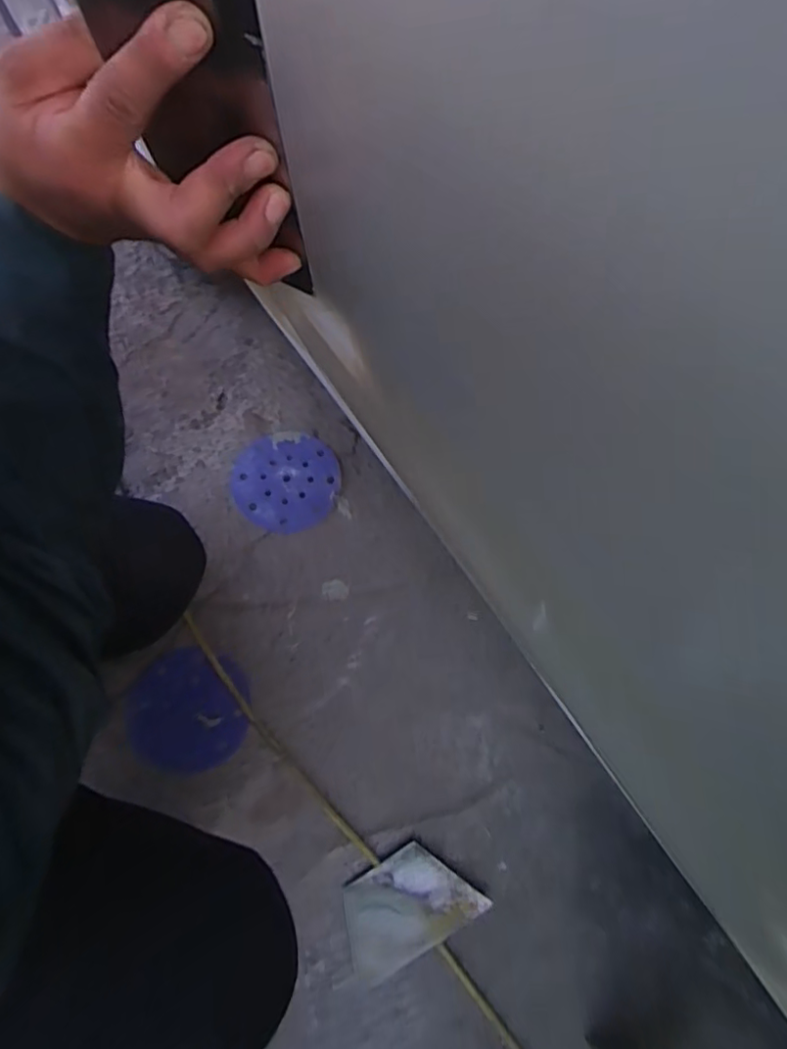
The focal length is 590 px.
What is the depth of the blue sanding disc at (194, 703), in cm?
72.2
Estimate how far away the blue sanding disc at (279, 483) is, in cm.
80.2
